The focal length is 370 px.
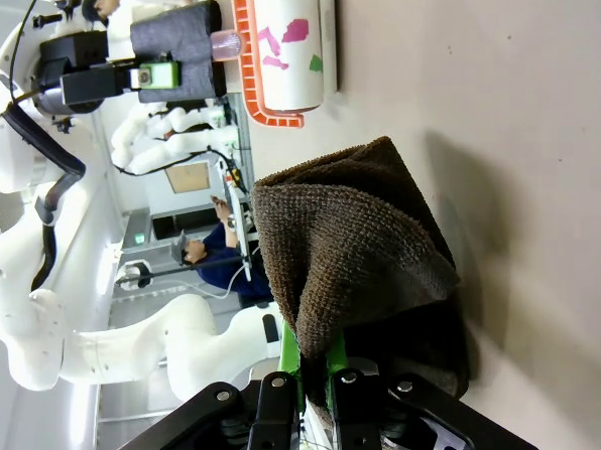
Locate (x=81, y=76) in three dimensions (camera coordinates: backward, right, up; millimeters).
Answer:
(-267, -194, 133)

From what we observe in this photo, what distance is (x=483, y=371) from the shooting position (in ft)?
0.521

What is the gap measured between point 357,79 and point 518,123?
0.144 metres

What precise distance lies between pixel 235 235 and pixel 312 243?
249.7 centimetres

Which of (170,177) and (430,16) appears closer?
(430,16)

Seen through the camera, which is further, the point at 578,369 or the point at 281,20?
the point at 281,20

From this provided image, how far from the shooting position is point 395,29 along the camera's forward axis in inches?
7.03

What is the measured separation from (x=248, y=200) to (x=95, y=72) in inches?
75.67

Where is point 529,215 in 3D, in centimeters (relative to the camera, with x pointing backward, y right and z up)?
(-12.1, 8.7, 0.4)

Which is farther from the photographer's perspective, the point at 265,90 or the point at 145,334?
the point at 145,334

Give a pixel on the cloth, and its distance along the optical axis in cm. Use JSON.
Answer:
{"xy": [350, 253], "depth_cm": 12.0}

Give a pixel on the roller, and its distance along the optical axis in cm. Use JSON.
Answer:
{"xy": [283, 41], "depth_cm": 23.0}

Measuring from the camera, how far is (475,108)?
13.8 cm

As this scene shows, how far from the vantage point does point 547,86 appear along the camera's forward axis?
0.325 ft

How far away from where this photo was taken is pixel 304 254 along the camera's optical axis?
0.426 feet

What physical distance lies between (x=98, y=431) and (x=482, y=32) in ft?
12.132

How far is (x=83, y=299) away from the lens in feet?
10.885

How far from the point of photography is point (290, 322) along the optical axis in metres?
0.134

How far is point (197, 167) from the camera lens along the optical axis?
275.9cm
